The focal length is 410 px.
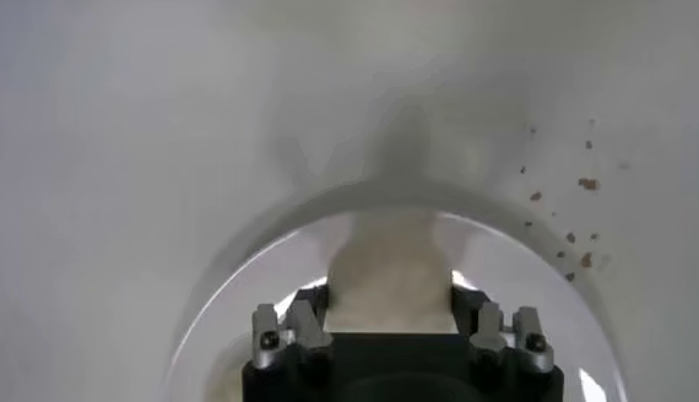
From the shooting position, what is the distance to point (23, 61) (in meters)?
0.296

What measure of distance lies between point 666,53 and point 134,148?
1.312ft

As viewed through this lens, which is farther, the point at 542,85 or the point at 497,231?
the point at 542,85

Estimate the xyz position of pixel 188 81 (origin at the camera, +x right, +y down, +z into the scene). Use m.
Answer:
(-0.115, -0.085, 0.296)

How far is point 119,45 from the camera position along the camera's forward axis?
0.973ft

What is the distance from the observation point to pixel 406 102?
29.5 centimetres

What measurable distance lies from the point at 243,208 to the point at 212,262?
0.142 feet

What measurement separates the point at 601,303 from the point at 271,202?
25.2 centimetres

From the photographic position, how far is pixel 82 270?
0.290m

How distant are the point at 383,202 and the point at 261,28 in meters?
0.153

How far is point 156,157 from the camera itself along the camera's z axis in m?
0.294

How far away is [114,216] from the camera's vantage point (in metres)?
0.292

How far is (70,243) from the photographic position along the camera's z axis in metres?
0.291

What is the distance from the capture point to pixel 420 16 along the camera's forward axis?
0.298m

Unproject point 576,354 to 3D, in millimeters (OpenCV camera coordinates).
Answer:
(157, 106, 271)
